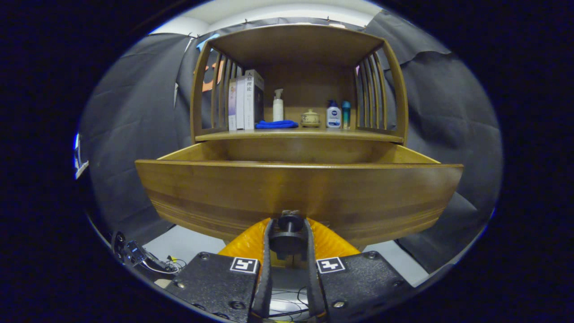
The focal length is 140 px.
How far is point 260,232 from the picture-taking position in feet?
0.37

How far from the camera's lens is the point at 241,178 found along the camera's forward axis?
141 millimetres

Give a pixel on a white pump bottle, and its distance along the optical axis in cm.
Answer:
(277, 105), 55.2 cm

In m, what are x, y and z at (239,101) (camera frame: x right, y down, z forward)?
(-0.186, -0.259, 0.453)

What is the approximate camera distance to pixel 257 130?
1.333ft

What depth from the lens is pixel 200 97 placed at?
0.977 feet

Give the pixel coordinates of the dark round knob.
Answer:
(287, 224)

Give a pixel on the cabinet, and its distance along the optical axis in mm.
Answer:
(298, 81), 551 mm

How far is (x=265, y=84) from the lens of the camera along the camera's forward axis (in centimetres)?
56.4

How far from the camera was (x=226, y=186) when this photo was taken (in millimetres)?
144

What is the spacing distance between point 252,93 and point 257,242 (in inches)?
19.96

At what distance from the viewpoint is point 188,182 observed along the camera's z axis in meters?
0.14

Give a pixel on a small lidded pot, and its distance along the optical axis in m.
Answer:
(310, 118), 0.536 m

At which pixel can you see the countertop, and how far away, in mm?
(296,134), 290 mm

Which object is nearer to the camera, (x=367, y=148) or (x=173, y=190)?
(x=173, y=190)

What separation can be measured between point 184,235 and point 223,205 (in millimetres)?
427

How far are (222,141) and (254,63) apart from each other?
46.8cm

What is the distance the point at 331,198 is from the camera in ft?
0.47

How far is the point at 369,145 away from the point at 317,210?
32.2 centimetres

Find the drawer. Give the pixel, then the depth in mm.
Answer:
(296,197), 144 mm

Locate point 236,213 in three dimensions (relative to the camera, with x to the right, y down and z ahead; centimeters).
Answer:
(-6.4, 6.7, 15.4)

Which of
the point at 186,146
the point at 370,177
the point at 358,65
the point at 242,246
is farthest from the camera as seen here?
the point at 186,146

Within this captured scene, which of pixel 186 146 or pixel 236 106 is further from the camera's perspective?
pixel 186 146
